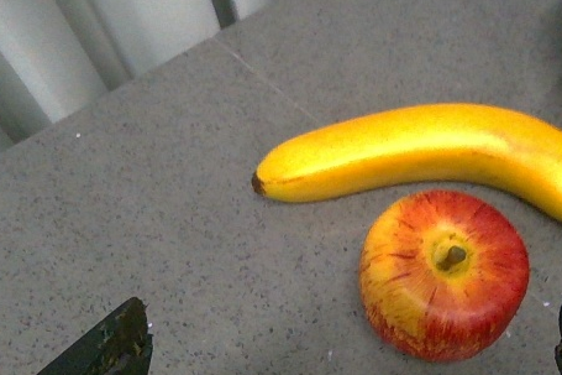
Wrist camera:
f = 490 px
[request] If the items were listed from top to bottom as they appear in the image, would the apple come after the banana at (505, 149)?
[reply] yes
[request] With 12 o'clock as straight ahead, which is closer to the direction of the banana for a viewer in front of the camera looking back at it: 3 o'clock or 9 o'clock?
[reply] 9 o'clock
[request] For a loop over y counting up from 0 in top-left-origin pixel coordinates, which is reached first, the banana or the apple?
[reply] the banana
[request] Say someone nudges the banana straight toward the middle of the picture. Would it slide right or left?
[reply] left
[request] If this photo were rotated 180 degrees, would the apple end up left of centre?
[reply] yes
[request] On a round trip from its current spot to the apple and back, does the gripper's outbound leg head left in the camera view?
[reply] no
